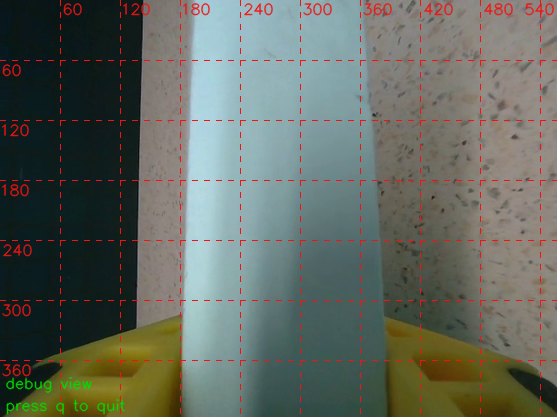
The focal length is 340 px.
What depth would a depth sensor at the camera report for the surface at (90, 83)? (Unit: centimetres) 38.5
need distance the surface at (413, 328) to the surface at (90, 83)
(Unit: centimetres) 42.9
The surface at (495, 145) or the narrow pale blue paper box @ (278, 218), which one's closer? narrow pale blue paper box @ (278, 218)
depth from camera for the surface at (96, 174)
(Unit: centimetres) 38.9
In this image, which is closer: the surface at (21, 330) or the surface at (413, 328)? surface at (413, 328)
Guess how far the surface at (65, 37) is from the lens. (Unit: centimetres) 37.1
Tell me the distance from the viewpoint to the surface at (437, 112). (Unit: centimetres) 12.8
